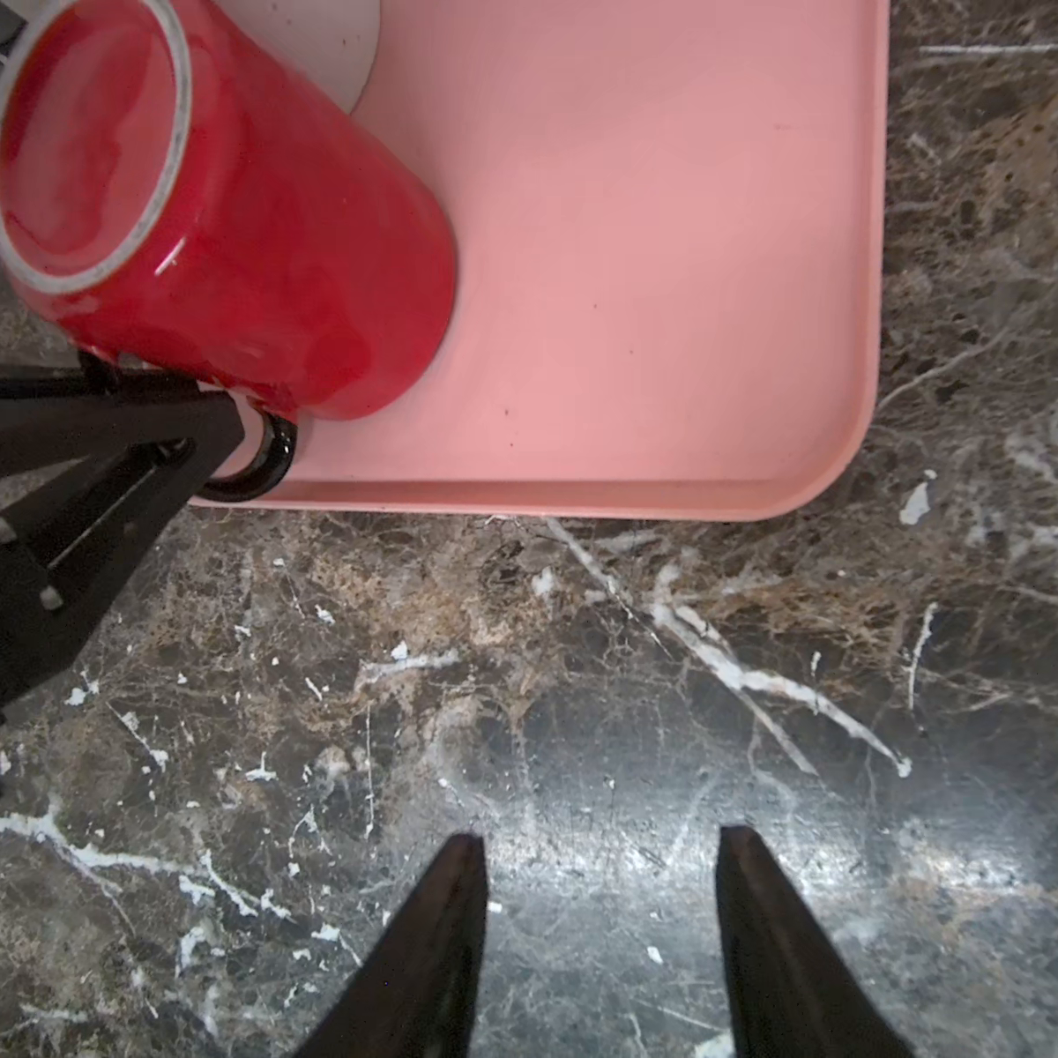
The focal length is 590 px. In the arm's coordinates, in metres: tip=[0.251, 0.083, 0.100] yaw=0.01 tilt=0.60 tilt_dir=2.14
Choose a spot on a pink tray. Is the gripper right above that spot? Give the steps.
Pink tray: at (671, 275)
Spot straight below the gripper: (697, 711)
Error right in the picture ≈ -0.005 m
Error up in the picture ≈ 0.124 m
Picture right, in the arm's axes = (cos(yaw), sin(yaw)) = (cos(0.01), sin(0.01)) = (1.000, 0.010)
Picture up, in the arm's axes = (-sin(yaw), cos(yaw)) = (-0.010, 1.000)
Move = error right * picture right + error up * picture up = -0.005 * (1.000, 0.010) + 0.124 * (-0.010, 1.000) = (-0.006, 0.124) m
New position = tip + move = (0.251, 0.083) + (-0.006, 0.124) = (0.245, 0.207) m
Length of the move = sqrt((-0.006)^2 + 0.124^2) = 0.124 m
Lined up (within 0.02 m)? 0.124 >= 0.02, so no
